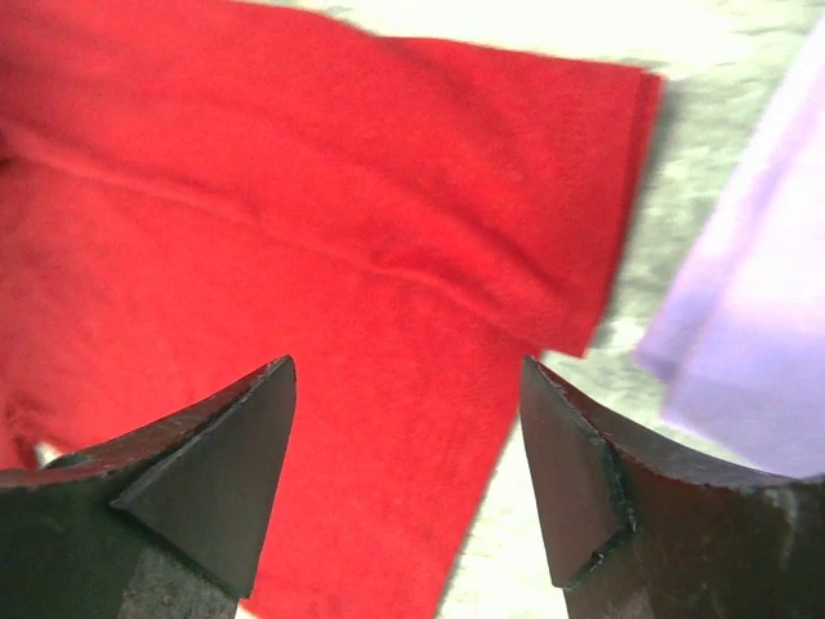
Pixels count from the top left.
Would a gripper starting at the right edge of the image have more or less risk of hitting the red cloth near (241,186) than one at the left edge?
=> less
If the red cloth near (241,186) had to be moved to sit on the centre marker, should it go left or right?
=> right
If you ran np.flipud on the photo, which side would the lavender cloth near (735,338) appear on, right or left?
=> right
